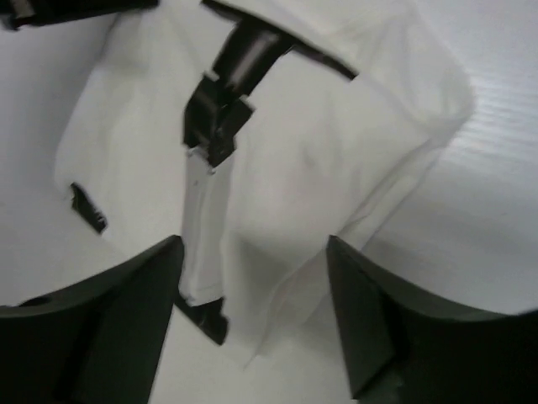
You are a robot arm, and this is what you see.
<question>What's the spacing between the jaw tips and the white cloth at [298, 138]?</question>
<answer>Approx. 7.4 cm</answer>
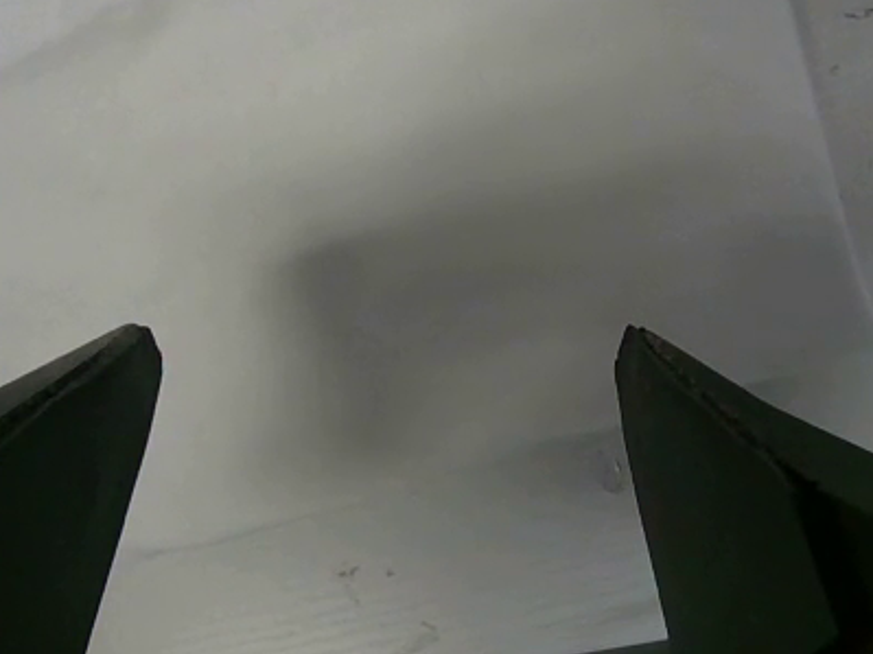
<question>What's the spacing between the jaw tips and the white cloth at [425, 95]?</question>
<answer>Approx. 5.2 cm</answer>
